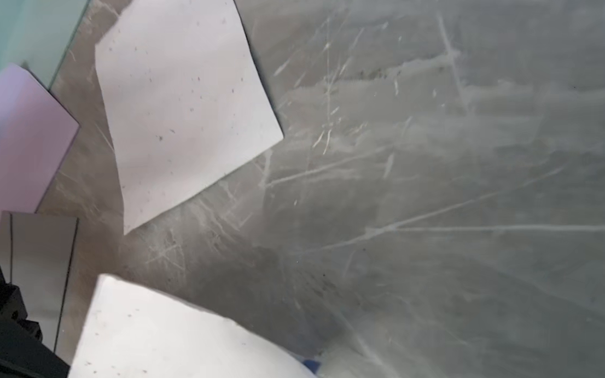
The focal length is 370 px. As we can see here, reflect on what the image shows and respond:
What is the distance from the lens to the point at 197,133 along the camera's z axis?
23.8cm

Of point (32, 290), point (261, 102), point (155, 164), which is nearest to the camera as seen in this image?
point (261, 102)

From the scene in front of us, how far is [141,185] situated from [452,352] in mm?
208

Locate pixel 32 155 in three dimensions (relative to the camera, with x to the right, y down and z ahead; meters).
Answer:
(-0.247, -0.029, 0.313)

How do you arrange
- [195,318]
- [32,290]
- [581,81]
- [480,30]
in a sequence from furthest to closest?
[32,290]
[480,30]
[581,81]
[195,318]

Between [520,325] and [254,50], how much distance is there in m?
0.193

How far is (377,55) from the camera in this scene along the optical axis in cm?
20.1

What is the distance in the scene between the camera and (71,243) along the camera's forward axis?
10.40 inches

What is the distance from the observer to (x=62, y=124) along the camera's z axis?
0.304m

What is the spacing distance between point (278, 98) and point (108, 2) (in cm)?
20.8

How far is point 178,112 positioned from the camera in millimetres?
250

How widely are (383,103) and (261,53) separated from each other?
0.085m

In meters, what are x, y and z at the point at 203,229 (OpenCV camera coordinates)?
(-0.061, 0.023, 0.219)

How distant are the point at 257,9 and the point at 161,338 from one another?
7.60 inches

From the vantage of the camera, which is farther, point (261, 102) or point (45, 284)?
point (45, 284)

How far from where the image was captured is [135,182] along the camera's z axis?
0.828 feet

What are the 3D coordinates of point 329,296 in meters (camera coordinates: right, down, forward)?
(0.012, 0.050, 0.179)

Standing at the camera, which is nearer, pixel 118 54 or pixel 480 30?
pixel 480 30

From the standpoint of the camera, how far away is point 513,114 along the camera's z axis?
0.169 meters

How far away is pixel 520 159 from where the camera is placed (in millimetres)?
164

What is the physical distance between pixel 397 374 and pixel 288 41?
0.177m

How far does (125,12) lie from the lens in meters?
0.299

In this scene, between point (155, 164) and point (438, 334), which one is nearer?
point (438, 334)
